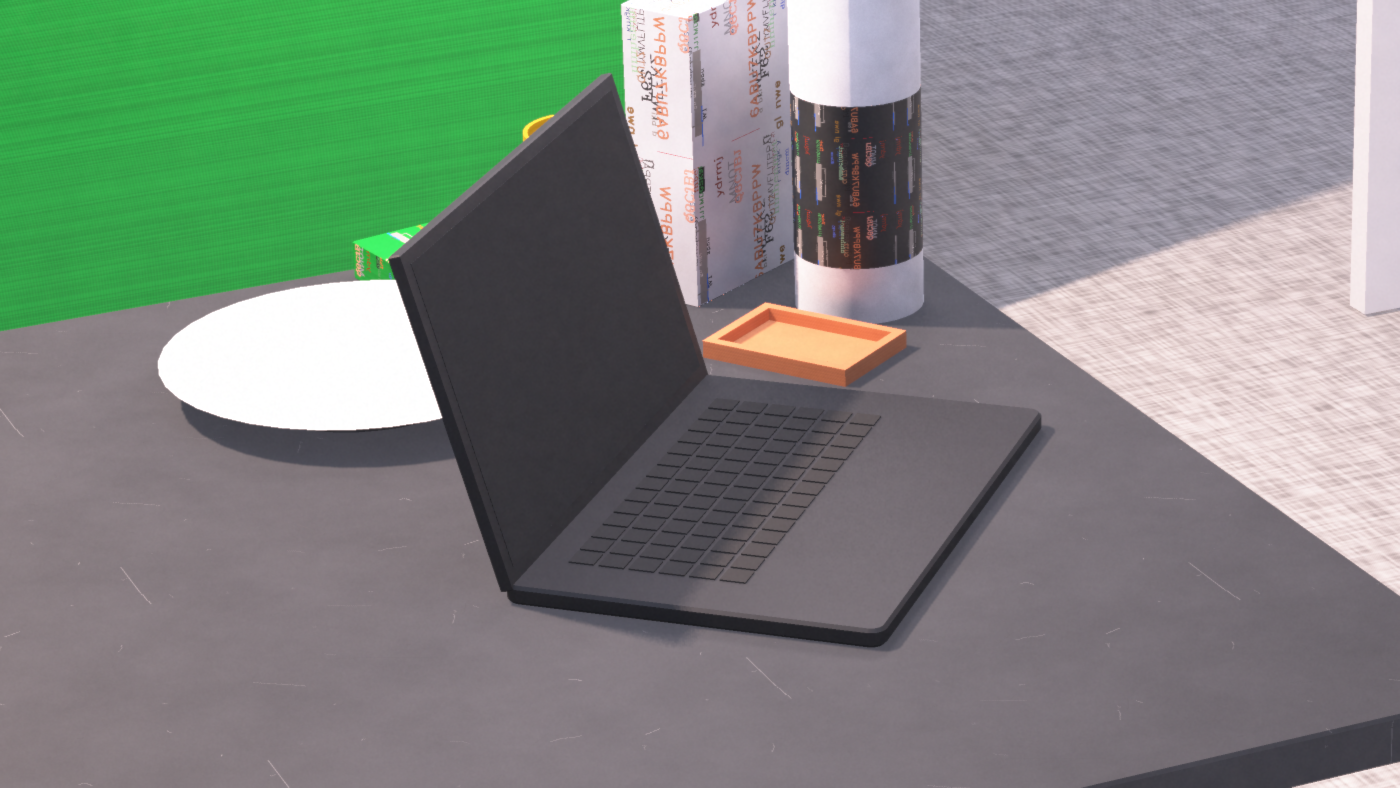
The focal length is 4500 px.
- distance between the plate at (306,361) and point (1343,572) (m): 0.7
- direct distance the laptop at (658,437)–the box at (713,134) (m): 0.3
- distance camera to the plate at (306,361) (m): 3.0
- depth reading for the tray at (805,344) (m): 3.0
- distance the tray at (805,344) to point (614,73) (m): 0.6
